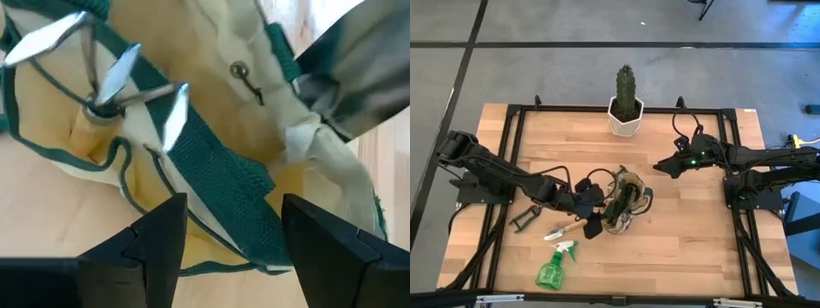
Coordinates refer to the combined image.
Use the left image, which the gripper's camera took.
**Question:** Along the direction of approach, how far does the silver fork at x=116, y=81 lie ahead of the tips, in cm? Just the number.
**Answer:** 1.1

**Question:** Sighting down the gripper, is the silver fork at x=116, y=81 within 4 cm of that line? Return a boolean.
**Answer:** False

